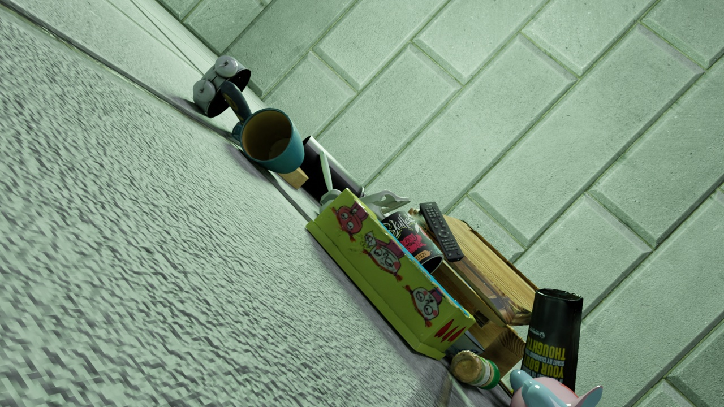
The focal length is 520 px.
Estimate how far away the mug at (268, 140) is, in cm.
80.9
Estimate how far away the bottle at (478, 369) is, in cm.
69.7
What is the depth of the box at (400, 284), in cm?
66.7
